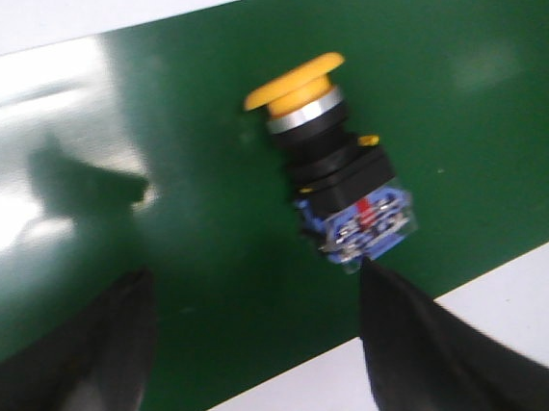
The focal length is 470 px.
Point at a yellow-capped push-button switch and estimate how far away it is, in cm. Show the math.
Position in the image: (304, 84)
Edges: (288, 72), (305, 104)
Apparent span = √((305 − 288)² + (104 − 72)²) = 36 px
Physical span ≈ 1.2 cm
Distance from the camera = focal length × physical span / apparent span = 470 × 1.2 / 36 = 15.7 cm
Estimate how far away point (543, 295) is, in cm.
30.7
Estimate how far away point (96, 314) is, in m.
0.092
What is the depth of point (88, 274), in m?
0.166
